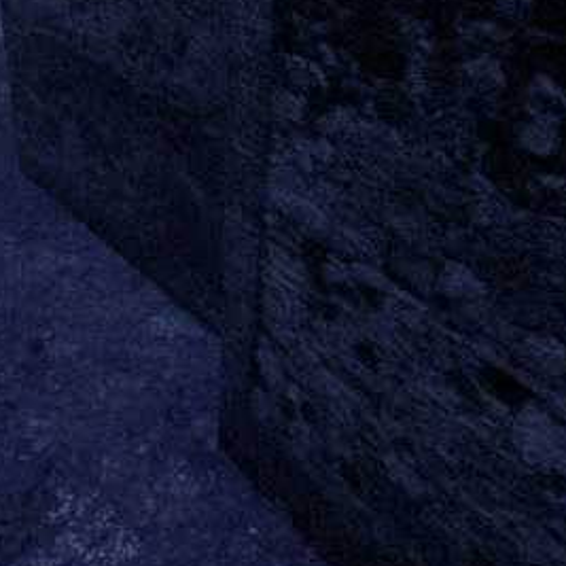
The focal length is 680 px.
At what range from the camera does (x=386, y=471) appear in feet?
14.5

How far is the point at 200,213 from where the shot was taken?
24.6 ft

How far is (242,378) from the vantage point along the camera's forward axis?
549cm

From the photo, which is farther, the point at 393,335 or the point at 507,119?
the point at 393,335

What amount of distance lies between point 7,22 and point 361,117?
716 cm

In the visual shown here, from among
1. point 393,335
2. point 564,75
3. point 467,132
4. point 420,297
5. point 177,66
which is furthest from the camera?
point 177,66

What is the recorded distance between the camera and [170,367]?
698 cm

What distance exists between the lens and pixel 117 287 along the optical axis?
800 cm

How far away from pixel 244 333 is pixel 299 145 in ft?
5.78

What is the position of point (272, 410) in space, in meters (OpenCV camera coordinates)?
(-0.06, 0.88, 5.29)

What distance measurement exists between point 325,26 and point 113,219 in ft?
17.6

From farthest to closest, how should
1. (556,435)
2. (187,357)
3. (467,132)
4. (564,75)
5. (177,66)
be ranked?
(187,357) > (177,66) > (556,435) > (467,132) > (564,75)

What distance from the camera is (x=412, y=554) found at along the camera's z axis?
450 centimetres

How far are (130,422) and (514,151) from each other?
4.58m

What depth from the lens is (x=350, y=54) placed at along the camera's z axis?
11.1 feet

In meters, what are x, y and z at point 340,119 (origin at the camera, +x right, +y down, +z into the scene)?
(0.32, -0.91, 3.62)

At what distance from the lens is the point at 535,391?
3.26 metres

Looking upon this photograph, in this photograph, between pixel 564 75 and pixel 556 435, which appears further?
pixel 556 435

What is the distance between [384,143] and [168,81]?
3463mm

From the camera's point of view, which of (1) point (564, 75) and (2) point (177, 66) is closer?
(1) point (564, 75)

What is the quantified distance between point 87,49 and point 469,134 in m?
5.52

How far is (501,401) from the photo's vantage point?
11.3 ft

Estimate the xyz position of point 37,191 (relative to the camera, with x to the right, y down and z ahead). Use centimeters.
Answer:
(-344, -136, 972)
